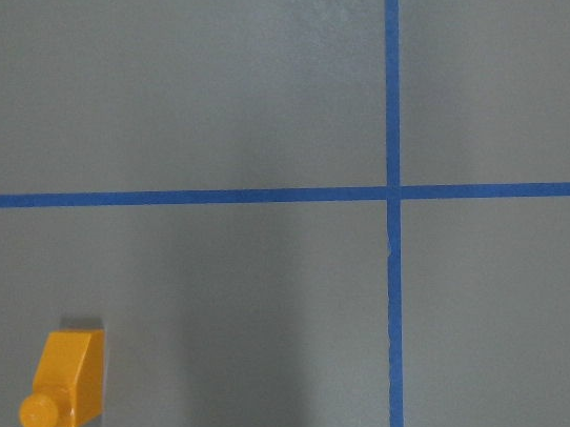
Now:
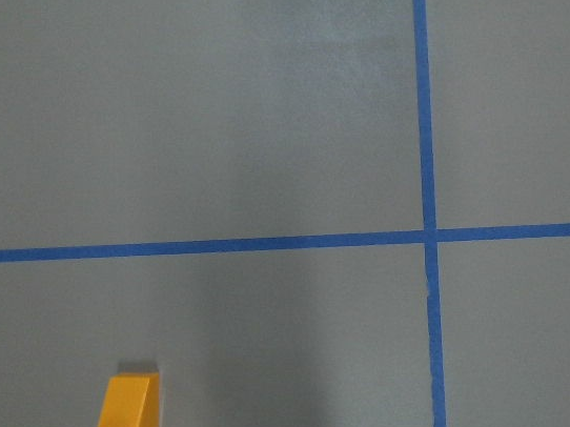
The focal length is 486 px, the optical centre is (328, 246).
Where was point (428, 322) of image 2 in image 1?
[388, 283]
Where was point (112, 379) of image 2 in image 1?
[51, 334]
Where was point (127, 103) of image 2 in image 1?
[74, 41]
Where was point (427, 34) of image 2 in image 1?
out of view
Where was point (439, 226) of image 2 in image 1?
[403, 182]
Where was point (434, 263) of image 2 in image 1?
[397, 222]
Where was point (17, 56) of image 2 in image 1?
out of view
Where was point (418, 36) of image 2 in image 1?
out of view
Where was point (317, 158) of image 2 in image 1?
[275, 106]
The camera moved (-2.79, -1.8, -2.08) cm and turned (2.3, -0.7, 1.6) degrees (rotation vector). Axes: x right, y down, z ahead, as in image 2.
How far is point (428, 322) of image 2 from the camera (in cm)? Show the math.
In image 1: (388, 283)
Lens distortion: small
Corrected for the turn = (388, 283) rotated by (-2.3, 0.7, -1.6) degrees = (396, 301)
Shift in x = 396 - 428 = -32 px
Pixels from centre = 396 - 328 = 68 px
Depth = (focal length * move right - pixels from centre * move ahead) / shift = (486 * (-2.79) - 68 * (-2.08)) / (-32) = (-1355.94 - (-141.44)) / (-32) = -1214.5 / (-32) = 38.0 cm
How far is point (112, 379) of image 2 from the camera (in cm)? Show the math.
In image 1: (51, 334)
Lens distortion: small
Corrected for the turn = (51, 334) rotated by (-2.3, 0.7, -1.6) degrees = (59, 361)
Shift in x = 59 - 112 = -53 px
Pixels from centre = 59 - 328 = -269 px
Depth = (focal length * move right - pixels from centre * move ahead) / shift = (486 * (-2.79) - (-269) * (-2.08)) / (-53) = (-1355.94 - 559.52) / (-53) = -1915.46 / (-53) = 36.1 cm
